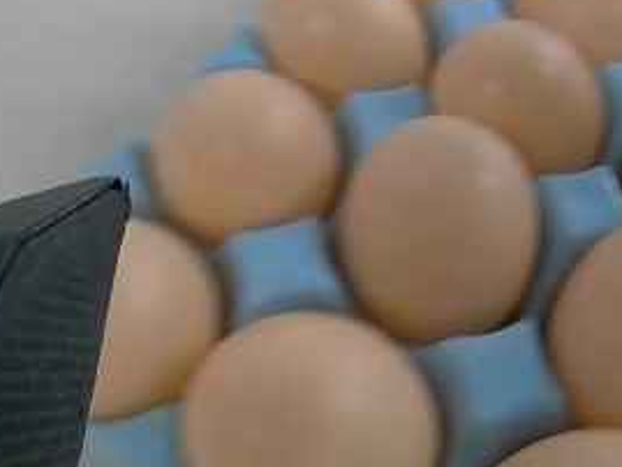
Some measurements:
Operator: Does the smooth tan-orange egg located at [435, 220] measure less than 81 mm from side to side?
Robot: Yes.
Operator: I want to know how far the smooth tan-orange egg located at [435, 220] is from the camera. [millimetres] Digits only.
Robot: 178
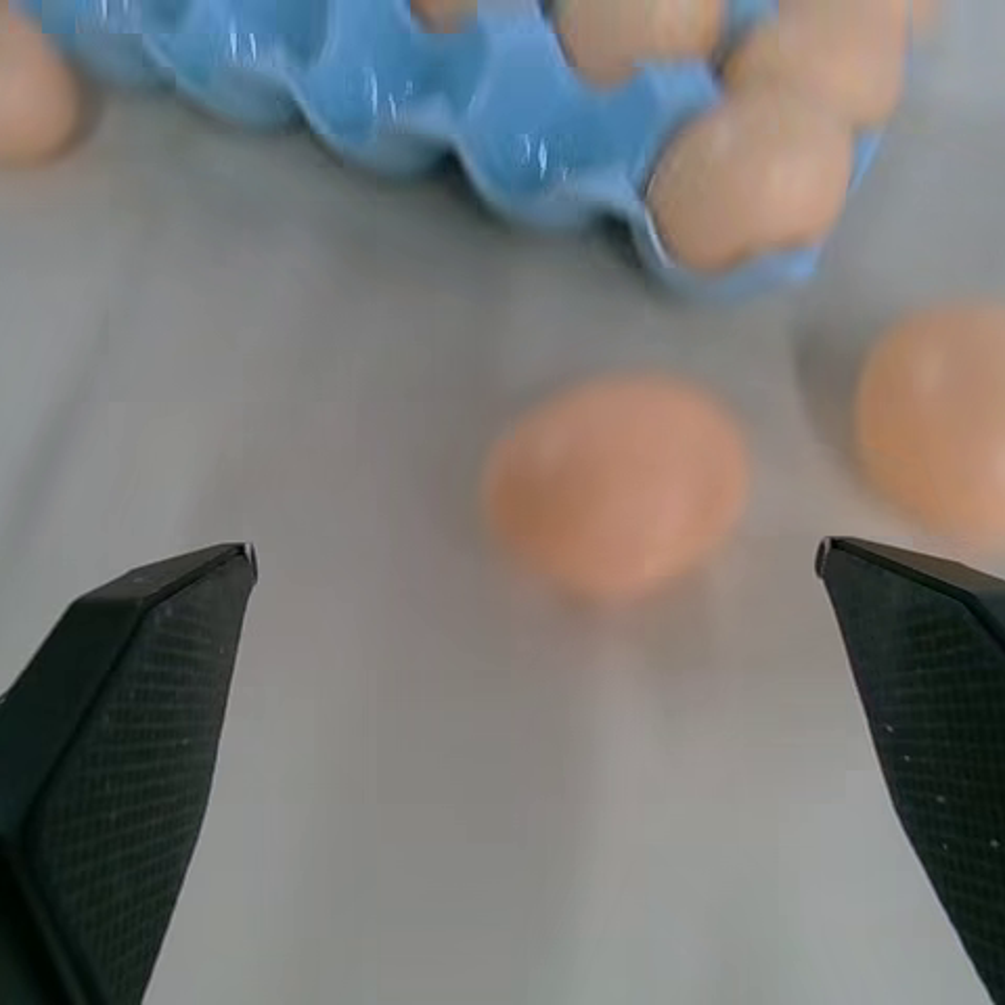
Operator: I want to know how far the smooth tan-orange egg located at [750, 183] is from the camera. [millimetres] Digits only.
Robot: 181
